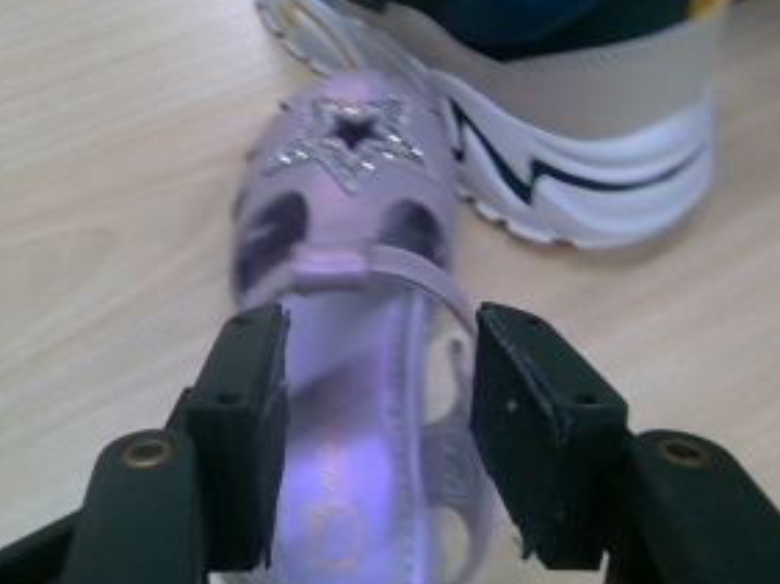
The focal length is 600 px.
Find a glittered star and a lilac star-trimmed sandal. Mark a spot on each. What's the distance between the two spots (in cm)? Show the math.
Glittered star: at (355, 137), depth ≈ 17.6 cm
Lilac star-trimmed sandal: at (347, 211), depth ≈ 16.2 cm
Difference in the image plane ≈ 2.5 cm
Depth difference = 17.6 − 16.2 = 1.4 cm
Straight-line distance = √(difference in the image plane² + depth difference²) = √(2.5² + 1.4²) = 2.9 cm
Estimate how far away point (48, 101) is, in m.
0.24
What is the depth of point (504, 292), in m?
0.20
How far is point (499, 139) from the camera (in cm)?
18.8
